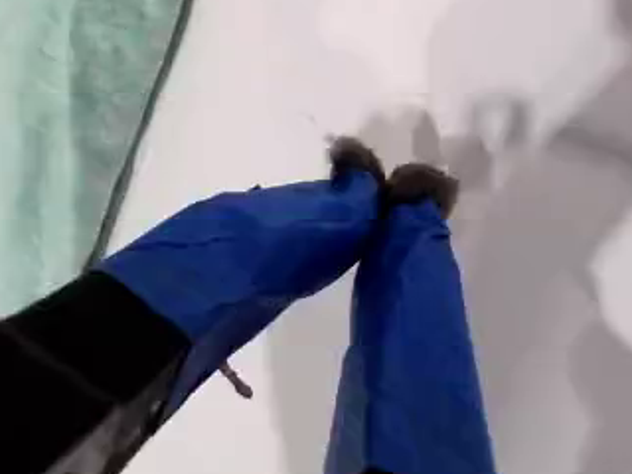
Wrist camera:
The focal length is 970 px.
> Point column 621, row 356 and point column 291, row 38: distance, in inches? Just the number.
3.1
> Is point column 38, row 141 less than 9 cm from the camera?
no
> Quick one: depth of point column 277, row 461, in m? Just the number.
0.207
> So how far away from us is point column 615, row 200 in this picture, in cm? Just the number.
14.6
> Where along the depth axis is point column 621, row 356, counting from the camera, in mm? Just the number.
152
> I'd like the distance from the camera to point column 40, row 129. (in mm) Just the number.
213
